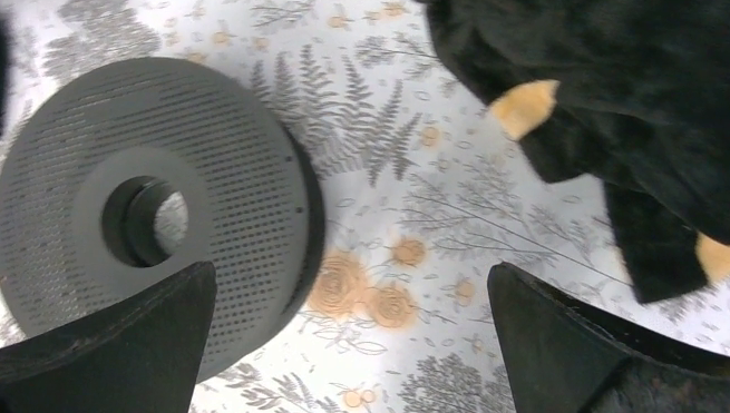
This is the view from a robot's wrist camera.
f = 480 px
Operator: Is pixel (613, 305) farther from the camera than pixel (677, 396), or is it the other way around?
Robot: Pixel (613, 305).
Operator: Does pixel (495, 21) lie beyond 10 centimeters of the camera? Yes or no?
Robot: Yes.
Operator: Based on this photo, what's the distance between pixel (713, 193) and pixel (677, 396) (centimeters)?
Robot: 23.3 centimeters.
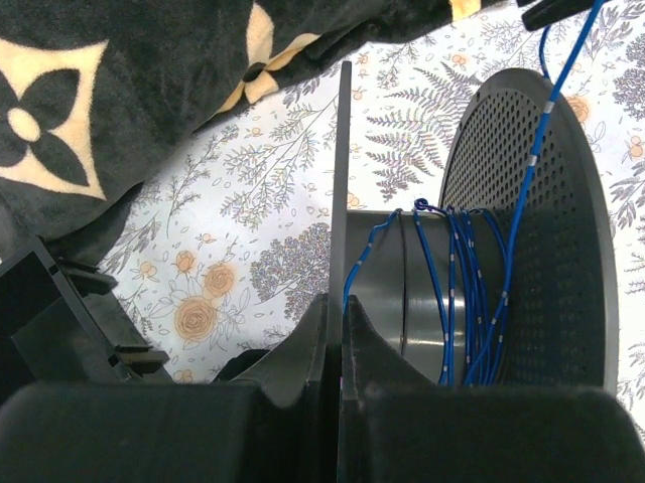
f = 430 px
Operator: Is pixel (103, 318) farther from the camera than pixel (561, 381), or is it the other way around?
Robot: Pixel (103, 318).
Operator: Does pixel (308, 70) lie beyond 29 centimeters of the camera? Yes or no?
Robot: Yes.
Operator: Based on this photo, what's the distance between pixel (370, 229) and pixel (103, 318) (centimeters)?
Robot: 27.0 centimeters.
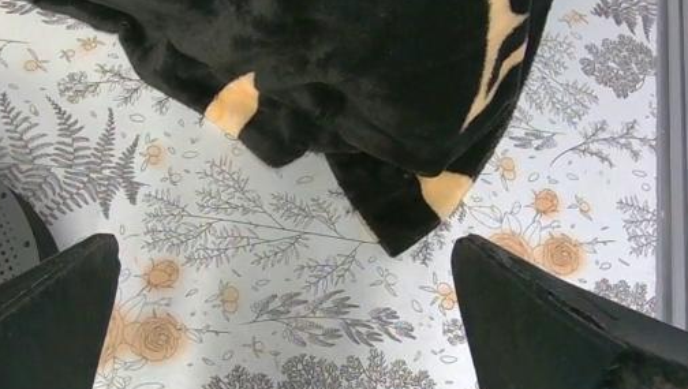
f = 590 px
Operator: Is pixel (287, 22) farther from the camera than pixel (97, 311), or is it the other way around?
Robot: Pixel (287, 22).
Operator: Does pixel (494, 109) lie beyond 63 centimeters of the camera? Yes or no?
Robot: No.
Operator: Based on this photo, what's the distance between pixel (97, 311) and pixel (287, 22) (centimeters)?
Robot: 22.4 centimeters.
